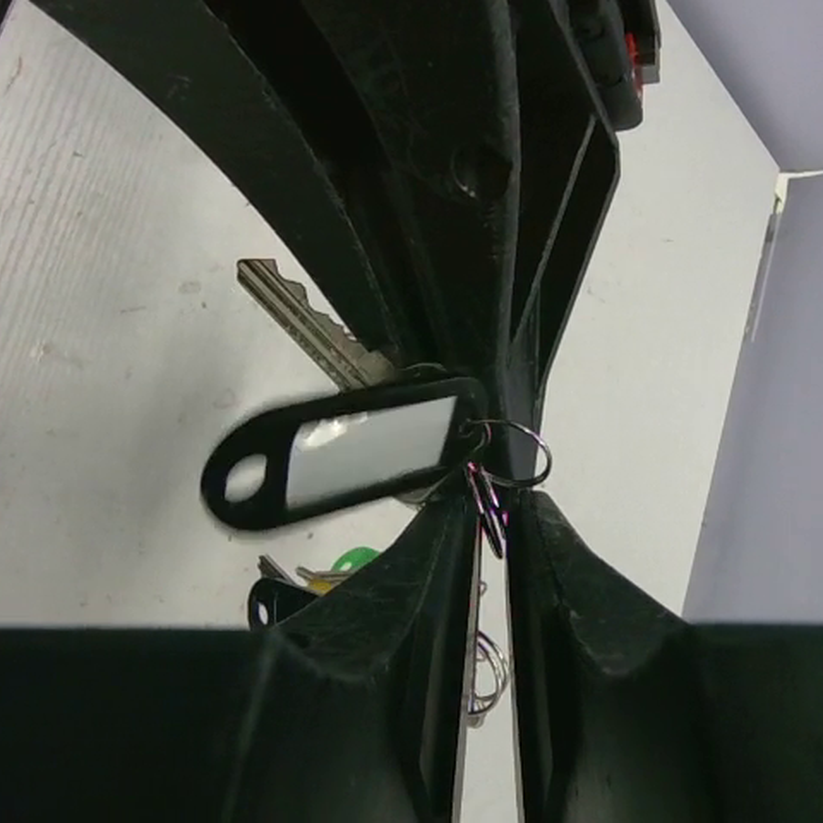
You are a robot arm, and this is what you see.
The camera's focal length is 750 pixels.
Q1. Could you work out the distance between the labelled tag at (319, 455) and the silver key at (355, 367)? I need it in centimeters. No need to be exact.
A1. 2 centimeters

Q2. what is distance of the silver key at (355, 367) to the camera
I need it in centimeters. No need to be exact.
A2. 13 centimeters

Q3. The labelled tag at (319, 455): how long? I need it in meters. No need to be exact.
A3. 0.05 meters

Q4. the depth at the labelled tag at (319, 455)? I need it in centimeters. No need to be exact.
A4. 12 centimeters

